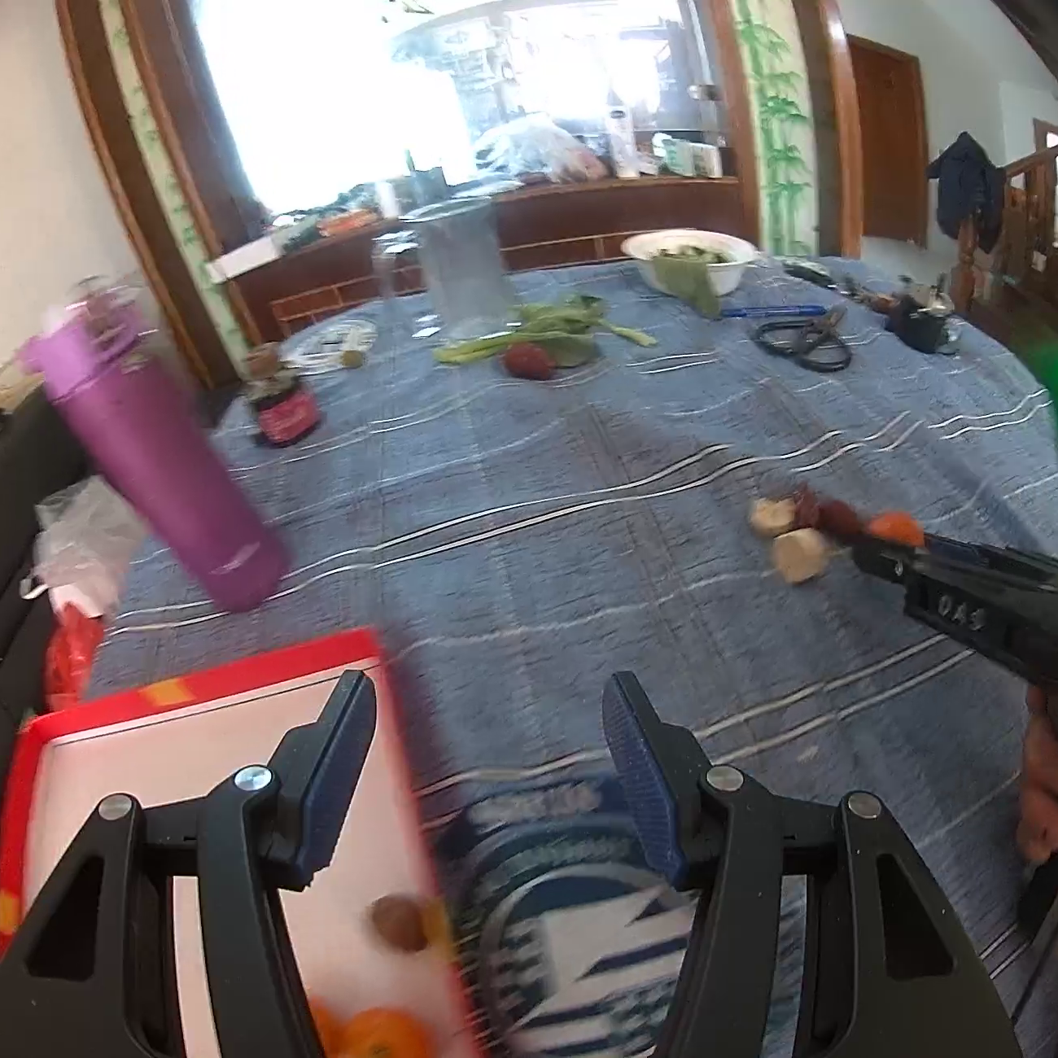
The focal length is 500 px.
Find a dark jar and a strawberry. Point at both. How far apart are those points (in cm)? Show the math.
Dark jar: at (287, 408), depth ≈ 40.2 cm
Strawberry: at (529, 359), depth ≈ 39.2 cm
Offset in the image plane ≈ 21.1 cm
Depth offset = 40.2 − 39.2 = 1.0 cm
Straight-line distance = √(offset in the image plane² + depth offset²) = √(21.1² + 1.0²) = 21.1 cm
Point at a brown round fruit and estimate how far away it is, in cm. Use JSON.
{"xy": [401, 922], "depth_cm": 13.6}
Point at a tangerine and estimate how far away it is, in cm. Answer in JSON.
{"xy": [895, 528], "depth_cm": 17.9}
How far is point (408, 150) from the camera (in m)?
0.86
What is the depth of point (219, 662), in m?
0.27
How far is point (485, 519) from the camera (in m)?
0.30
